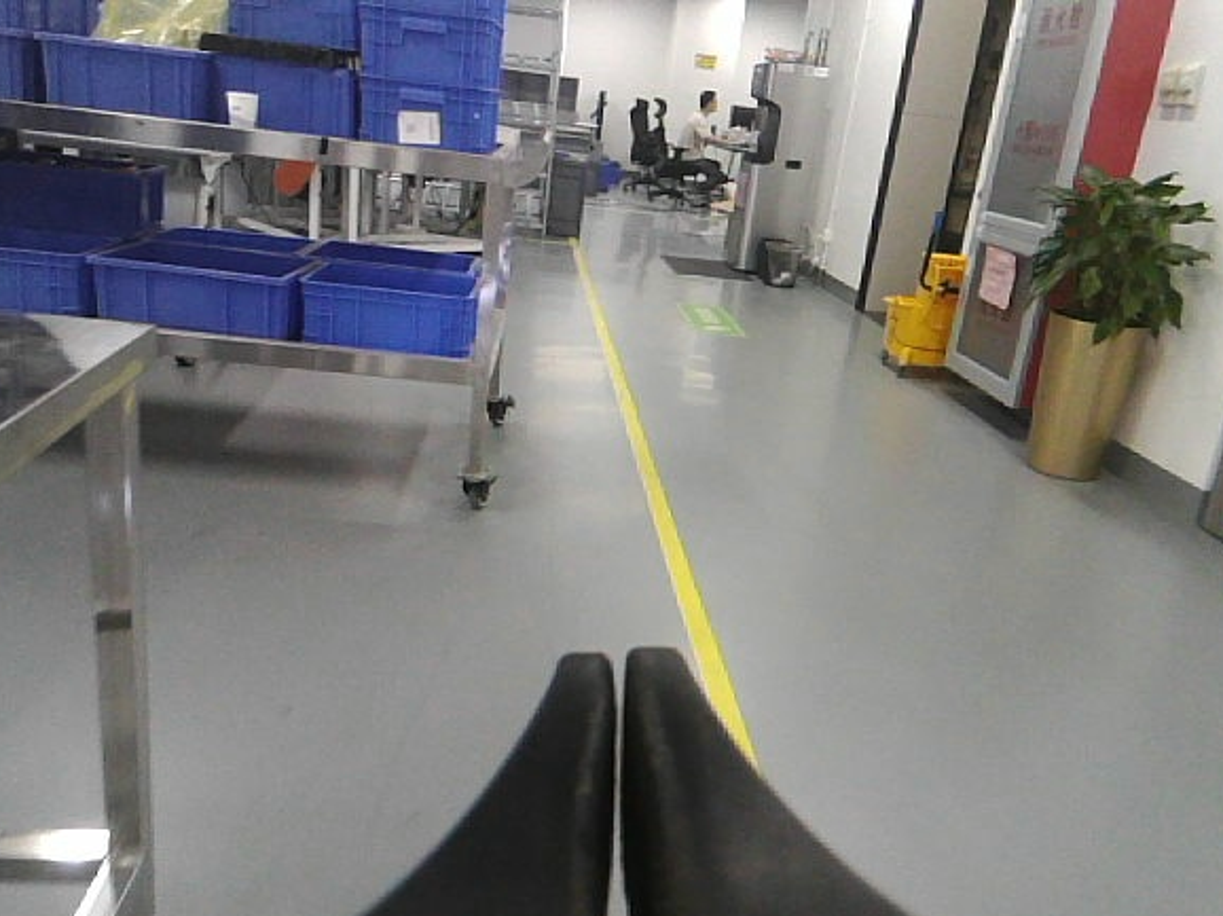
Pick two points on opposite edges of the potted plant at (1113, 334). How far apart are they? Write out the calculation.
Physical span ≈ 85.2 cm
Edges: (1104, 445), (1127, 179)
Span in pixels = sqrt((1127 - 1104)^2 + (445 - 179)^2) = 267 px
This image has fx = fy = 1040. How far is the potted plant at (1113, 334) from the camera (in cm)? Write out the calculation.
Distance = focal length * physical span / span in pixels = 1040 * 85.2 / 267 = 331.9 cm
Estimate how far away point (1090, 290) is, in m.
3.329
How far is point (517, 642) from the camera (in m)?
2.058
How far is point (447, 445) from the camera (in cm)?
309.4
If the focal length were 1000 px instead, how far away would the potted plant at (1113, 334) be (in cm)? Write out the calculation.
Distance = focal length * physical span / span in pixels = 1000 * 85.2 / 267 = 319.1 cm
